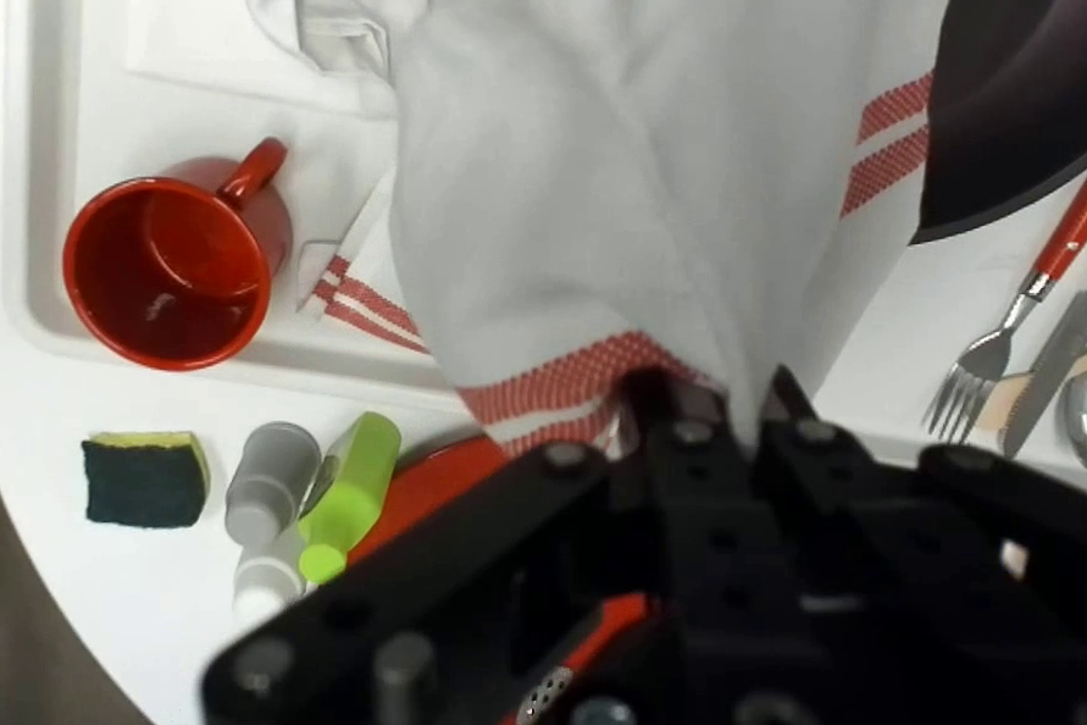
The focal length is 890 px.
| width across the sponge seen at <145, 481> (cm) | 7.0 |
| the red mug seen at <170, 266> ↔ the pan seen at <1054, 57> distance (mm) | 455 |
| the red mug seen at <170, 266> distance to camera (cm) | 48.1 |
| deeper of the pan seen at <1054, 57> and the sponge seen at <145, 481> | sponge |
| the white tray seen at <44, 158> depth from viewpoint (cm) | 45.1 |
